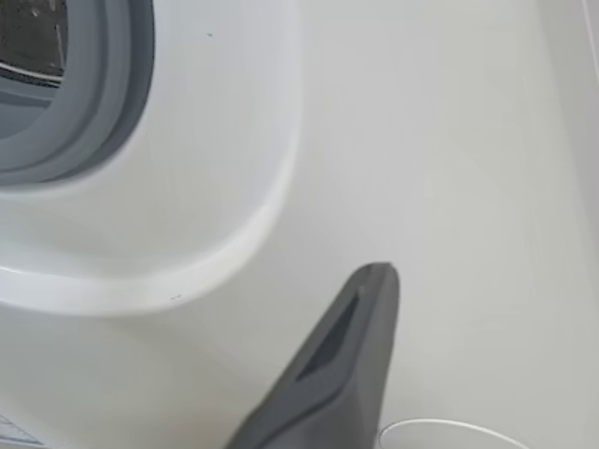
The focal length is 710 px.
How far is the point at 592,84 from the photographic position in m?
0.212

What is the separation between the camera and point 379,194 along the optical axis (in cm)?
25.7

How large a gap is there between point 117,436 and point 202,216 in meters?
0.276

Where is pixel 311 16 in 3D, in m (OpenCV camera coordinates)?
(0.003, -0.061, 0.213)

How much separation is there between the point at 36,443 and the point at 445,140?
1.775 ft

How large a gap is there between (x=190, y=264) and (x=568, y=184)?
210 mm

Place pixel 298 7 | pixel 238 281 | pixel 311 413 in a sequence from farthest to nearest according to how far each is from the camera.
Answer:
1. pixel 238 281
2. pixel 298 7
3. pixel 311 413

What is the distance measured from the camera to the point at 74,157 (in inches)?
13.89

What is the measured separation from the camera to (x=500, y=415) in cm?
33.7

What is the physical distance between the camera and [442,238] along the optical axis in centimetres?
25.8

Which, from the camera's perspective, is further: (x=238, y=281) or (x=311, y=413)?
(x=238, y=281)

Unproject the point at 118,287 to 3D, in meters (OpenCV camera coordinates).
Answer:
(-0.090, 0.032, 0.414)

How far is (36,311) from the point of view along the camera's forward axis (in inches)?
17.73

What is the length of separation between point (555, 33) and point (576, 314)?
0.389 ft

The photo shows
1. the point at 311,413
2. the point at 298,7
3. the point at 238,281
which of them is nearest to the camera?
the point at 311,413

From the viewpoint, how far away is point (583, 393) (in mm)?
294

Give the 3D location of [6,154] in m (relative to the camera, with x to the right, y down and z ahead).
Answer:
(-0.131, -0.034, 0.376)

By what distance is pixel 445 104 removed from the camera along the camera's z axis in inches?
8.32

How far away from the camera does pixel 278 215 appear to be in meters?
0.294

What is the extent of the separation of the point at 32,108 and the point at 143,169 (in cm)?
9.4

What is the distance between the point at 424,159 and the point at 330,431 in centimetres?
16.6

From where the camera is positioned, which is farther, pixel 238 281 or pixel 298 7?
pixel 238 281
